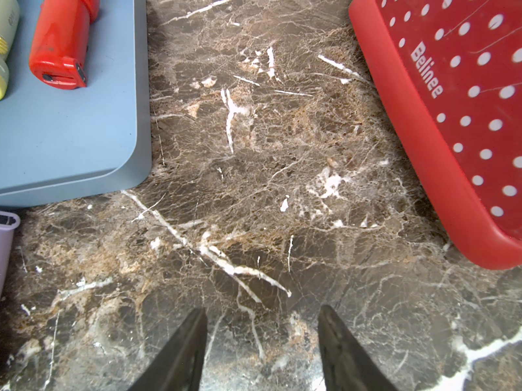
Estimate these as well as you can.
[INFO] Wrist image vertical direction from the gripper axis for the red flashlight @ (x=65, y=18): up
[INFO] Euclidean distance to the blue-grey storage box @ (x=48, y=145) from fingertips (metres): 0.248
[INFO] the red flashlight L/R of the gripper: left
